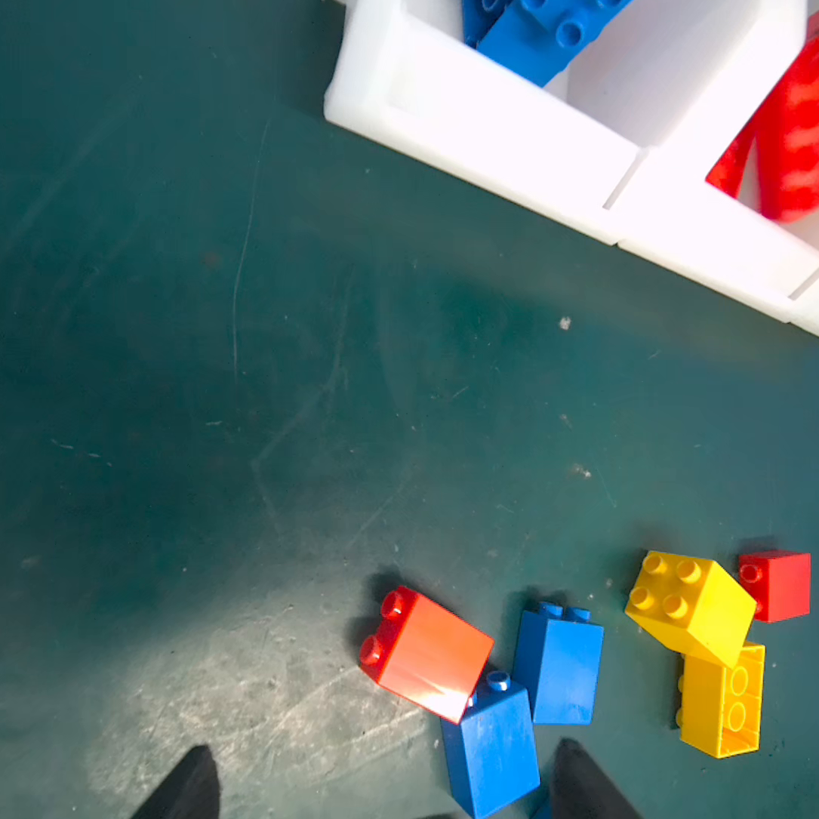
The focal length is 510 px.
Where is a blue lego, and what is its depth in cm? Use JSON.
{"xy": [561, 645], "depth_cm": 20.3}
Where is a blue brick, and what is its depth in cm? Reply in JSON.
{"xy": [561, 9], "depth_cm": 16.2}
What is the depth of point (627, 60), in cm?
18.5
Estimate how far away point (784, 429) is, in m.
0.291
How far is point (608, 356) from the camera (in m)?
0.231
